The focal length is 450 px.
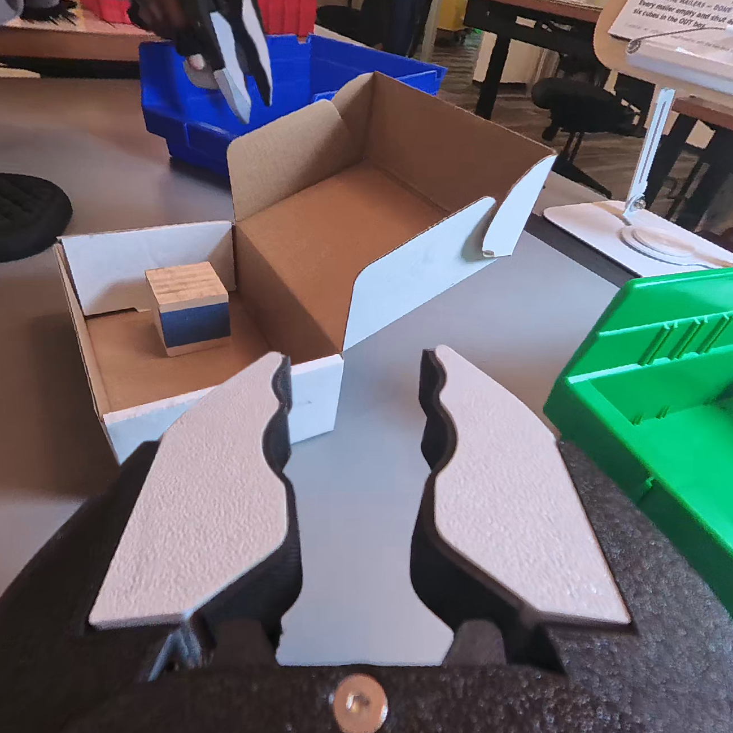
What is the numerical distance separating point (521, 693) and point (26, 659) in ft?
0.197

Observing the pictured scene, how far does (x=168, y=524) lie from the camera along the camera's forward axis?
7.3cm

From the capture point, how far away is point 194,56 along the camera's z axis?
17.44 inches

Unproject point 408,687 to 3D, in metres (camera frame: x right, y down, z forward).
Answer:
(0.005, 0.036, 0.049)

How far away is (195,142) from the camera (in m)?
0.466

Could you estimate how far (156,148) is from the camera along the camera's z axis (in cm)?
53.5

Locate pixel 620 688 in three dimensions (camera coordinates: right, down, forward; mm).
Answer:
(30, 39, 53)

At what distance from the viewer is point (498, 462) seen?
0.285 feet

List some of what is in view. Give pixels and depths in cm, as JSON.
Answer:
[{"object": "green bin", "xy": [697, 431], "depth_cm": 28.6}, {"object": "open mailer box", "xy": [145, 380], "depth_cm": 25.9}, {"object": "blue bin", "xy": [316, 78], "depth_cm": 66.6}]

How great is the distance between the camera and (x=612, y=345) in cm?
22.6

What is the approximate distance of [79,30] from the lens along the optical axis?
683 millimetres

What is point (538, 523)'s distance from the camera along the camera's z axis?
2.93 inches
